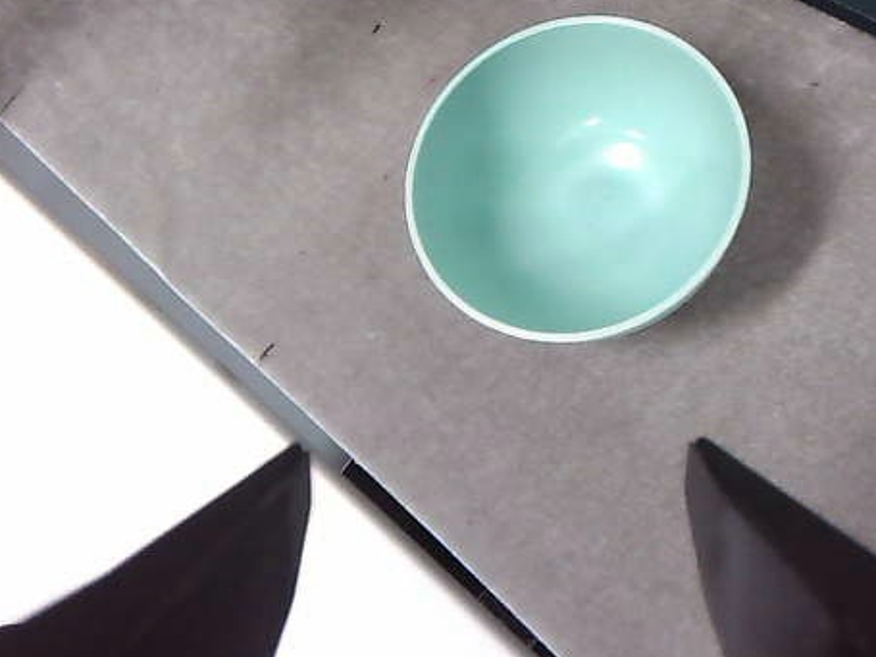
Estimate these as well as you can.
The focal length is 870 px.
1. Work out how far the gripper fingertips are from the teal bowl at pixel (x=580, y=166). (Unit: inches) Return JSON.
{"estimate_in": 9.6}
